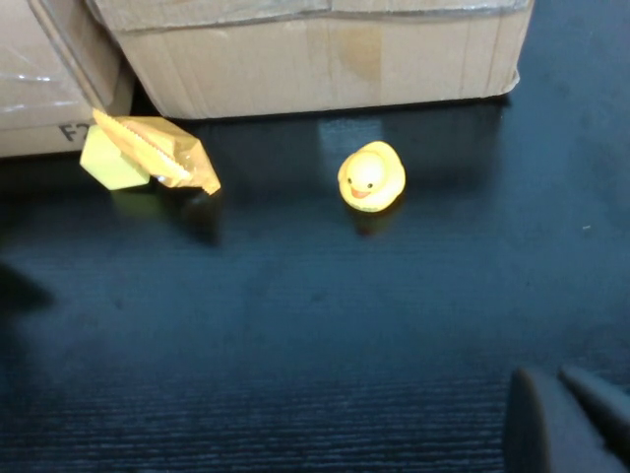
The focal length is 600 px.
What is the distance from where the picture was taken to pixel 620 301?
15.24 inches

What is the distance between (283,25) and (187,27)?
0.212ft

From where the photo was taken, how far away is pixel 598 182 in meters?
0.43

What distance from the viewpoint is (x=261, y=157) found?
0.47m

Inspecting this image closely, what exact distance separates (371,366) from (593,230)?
18.1 centimetres

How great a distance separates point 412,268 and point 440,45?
158 mm

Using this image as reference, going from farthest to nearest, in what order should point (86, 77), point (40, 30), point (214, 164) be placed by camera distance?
point (214, 164) > point (86, 77) > point (40, 30)

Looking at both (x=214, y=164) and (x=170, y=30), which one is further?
(x=214, y=164)

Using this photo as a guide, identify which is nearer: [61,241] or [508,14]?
[508,14]

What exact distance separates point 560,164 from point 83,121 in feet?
1.18

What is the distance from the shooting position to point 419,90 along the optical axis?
0.47 meters

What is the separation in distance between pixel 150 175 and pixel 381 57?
198 millimetres

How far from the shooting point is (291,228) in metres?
0.44

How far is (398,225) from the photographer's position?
431 millimetres

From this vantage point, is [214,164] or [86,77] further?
[214,164]

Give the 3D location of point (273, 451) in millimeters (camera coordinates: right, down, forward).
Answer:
(-24, 122, 363)

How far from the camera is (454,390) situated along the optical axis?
0.37 meters

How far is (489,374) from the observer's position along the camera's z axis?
0.37 m

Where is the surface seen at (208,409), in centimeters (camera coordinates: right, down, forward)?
(-6.6, 10.1, 37.9)

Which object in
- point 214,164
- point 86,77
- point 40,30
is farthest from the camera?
point 214,164

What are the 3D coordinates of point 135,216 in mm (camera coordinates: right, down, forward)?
(-135, -25, 455)

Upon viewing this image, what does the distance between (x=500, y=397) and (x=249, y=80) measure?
287 millimetres

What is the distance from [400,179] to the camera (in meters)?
0.43
